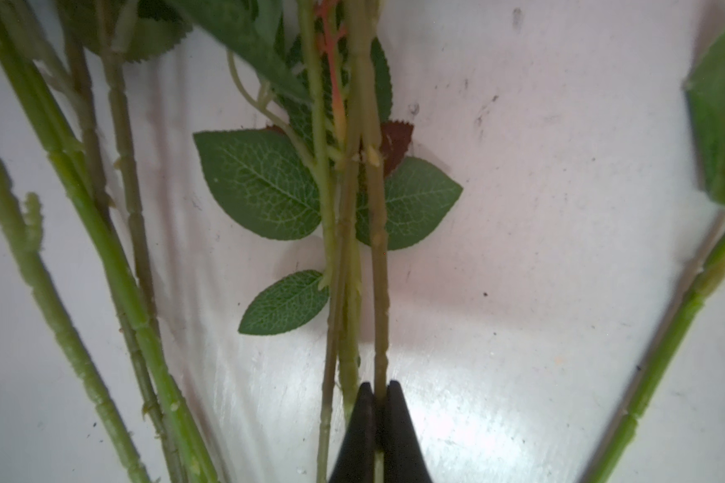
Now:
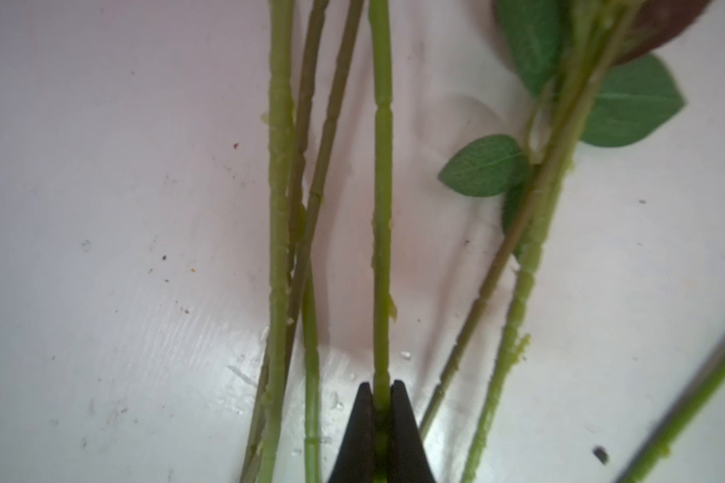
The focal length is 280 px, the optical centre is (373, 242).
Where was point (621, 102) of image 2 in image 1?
[400, 206]
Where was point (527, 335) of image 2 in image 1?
hidden
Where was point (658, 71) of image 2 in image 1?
[424, 169]
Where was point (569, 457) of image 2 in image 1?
out of view
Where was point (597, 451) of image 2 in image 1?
out of view
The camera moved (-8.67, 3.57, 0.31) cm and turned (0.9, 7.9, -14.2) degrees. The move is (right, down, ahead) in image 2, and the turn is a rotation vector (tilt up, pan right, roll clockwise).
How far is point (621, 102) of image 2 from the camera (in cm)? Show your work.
Same point in image 1: (400, 206)
Lens distortion: small, but non-square pixels can throw off triangulation
Estimated depth ≈ 9.6 cm
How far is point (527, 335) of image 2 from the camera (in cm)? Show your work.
Same point in image 1: hidden, so can't triangulate
Estimated depth ≈ 11.3 cm
